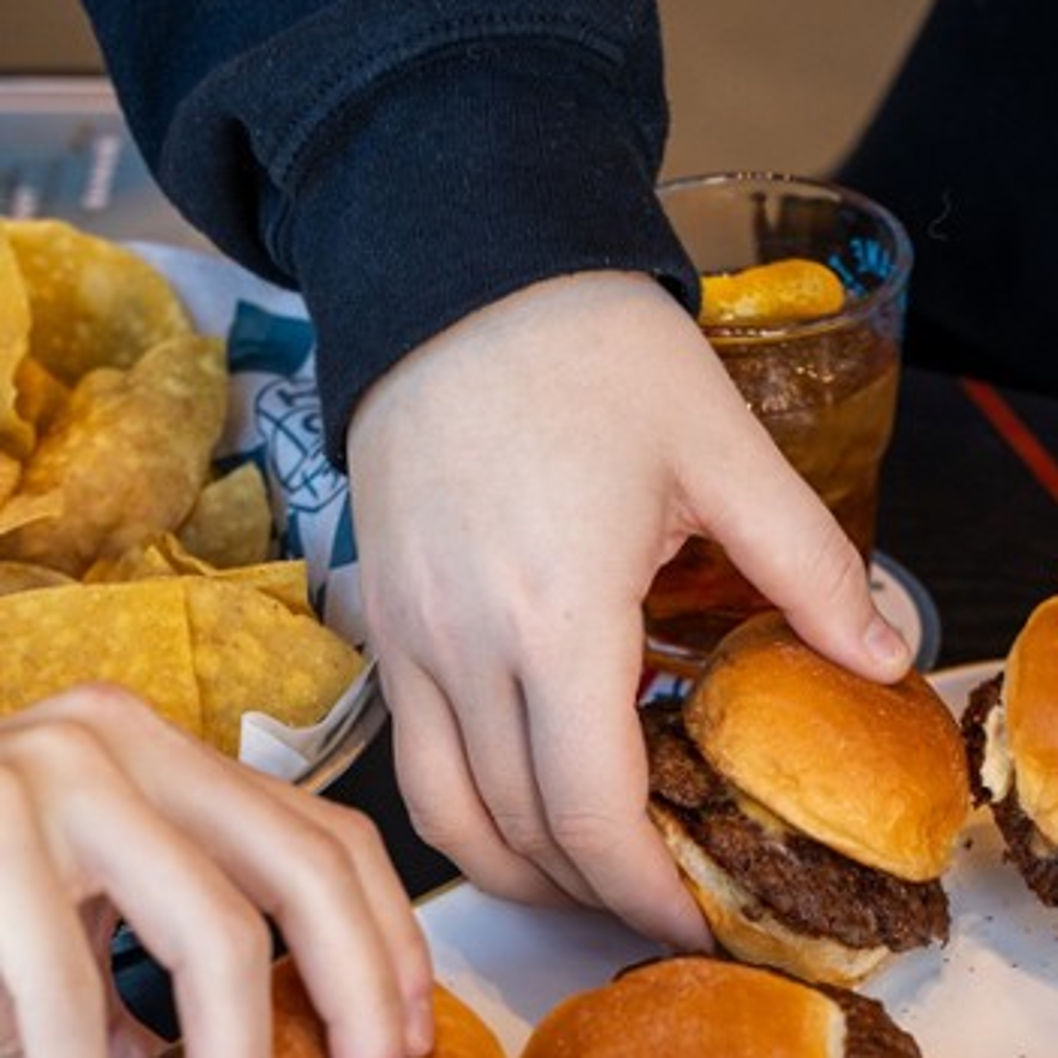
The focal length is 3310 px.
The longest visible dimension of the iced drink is 108 mm.
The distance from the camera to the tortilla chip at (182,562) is 734 mm.
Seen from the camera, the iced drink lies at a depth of 716 mm.
